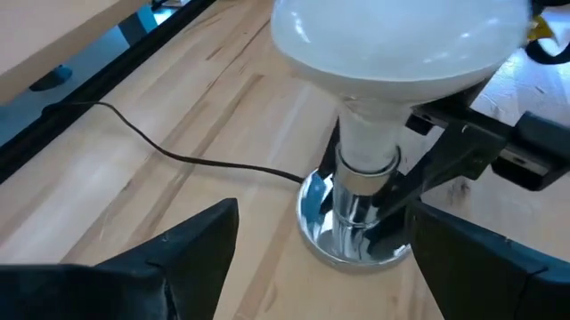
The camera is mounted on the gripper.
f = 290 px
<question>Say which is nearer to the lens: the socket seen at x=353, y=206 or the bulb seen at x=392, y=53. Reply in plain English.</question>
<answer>The bulb, I think.</answer>
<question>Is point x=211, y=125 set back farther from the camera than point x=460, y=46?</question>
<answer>yes</answer>
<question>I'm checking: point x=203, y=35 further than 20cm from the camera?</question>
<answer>yes</answer>
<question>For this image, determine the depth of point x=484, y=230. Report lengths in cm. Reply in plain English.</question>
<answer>7.7cm from the camera.</answer>
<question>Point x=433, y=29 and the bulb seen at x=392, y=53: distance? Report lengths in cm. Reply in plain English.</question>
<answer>About 2.0cm, straight-line.</answer>
